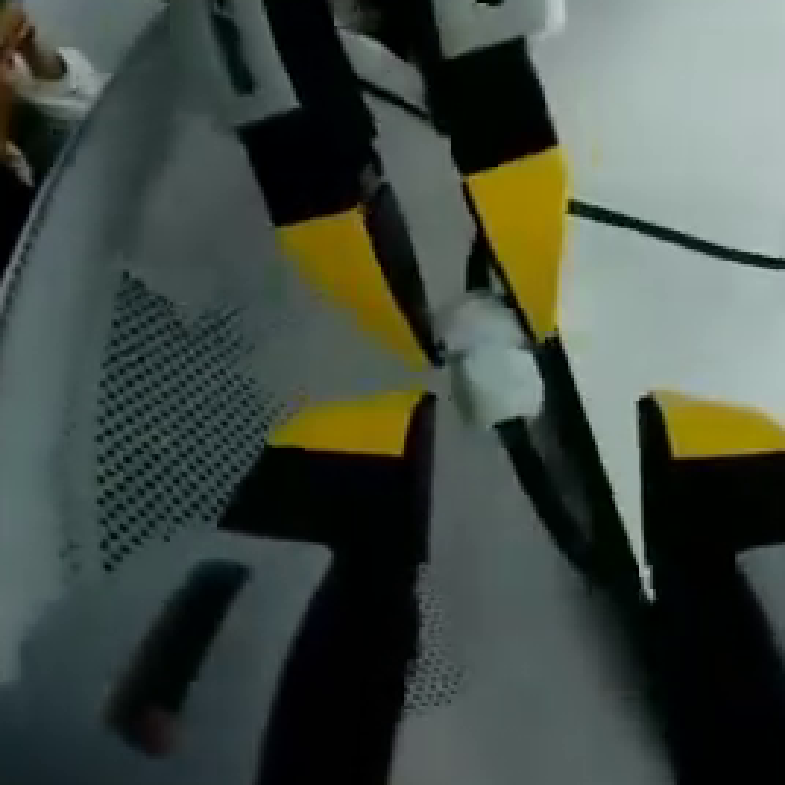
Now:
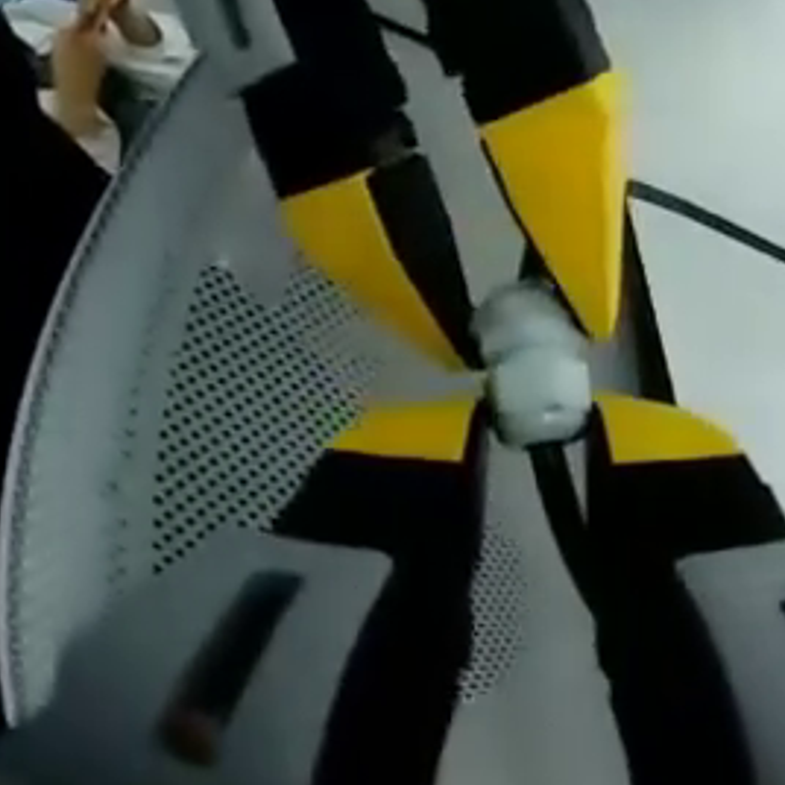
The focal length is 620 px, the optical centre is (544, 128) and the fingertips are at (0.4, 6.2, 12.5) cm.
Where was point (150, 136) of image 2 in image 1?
[69, 164]
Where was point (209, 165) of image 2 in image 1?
[124, 190]
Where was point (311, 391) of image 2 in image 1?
[234, 393]
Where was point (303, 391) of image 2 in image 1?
[225, 394]
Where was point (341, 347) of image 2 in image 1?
[258, 352]
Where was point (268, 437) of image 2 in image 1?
[195, 440]
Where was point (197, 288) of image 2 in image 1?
[118, 303]
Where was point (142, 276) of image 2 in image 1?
[68, 291]
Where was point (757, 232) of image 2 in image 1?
[666, 227]
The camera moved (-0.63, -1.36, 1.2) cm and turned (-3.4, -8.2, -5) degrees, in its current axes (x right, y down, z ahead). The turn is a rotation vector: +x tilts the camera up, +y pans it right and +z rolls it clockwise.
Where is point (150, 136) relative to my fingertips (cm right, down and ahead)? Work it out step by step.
Same point in image 1: (69, 164)
Lens distortion: too large to triangulate
Depth by eye ≈ 15.8 cm
Right of the camera ≈ -11.7 cm
Down from the camera ≈ 0.2 cm
From the fingertips = (right, down, depth) − fingertips = (-11.7, 0.2, 15.8) − (0.4, 6.2, 12.5) = (-12.1, -6.0, 3.3) cm
Between the fingers? no
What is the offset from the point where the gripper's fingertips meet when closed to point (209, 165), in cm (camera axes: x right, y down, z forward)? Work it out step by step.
Same point in image 1: (124, 190)
Lens distortion: large, but it mostly cancels out here
Without the rotation = (124, 190) rotated by (3.4, 8.2, 5) degrees = (242, 119)
Shift in y = 119 − 165 = -46 px
Pixels from centre = 119 − 128 = -9 px
Depth = (focal length × move down − pixels from centre × move ahead) ÷ shift = (620 × (-1.36) − (-9) × 1.2) ÷ (-46) = (-843.2 − (-10.8)) ÷ (-46) = -832.4 ÷ (-46) = 18.1 cm
Right of the camera ≈ -10.9 cm
Down from the camera ≈ 1.2 cm
From the fingertips = (right, down, depth) − fingertips = (-10.9, 1.2, 18.1) − (0.4, 6.2, 12.5) = (-11.3, -5.0, 5.6) cm
Between the fingers? no
